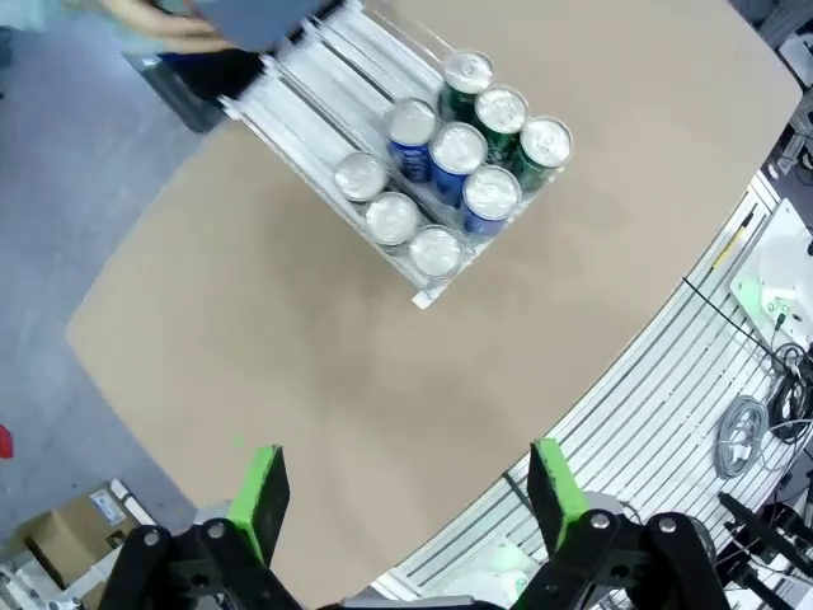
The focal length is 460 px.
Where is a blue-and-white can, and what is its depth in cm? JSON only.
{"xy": [410, 121], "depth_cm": 41.1}
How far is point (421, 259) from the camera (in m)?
0.431
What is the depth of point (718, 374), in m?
0.667
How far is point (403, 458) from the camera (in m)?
0.562
